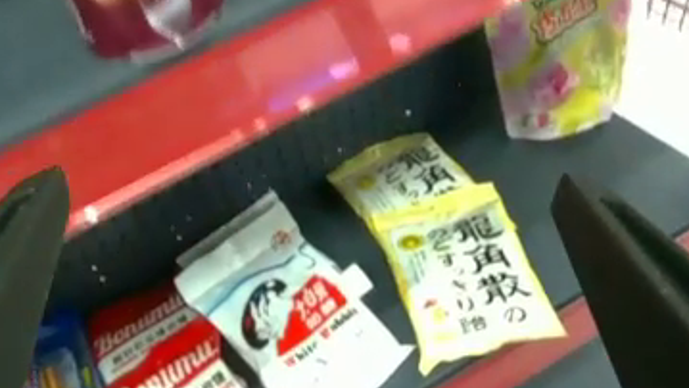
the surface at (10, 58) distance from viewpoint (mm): 280
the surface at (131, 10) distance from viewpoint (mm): 243
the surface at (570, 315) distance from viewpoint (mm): 616
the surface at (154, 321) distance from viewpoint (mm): 652
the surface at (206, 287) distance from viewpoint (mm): 625
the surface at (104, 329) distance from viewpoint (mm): 665
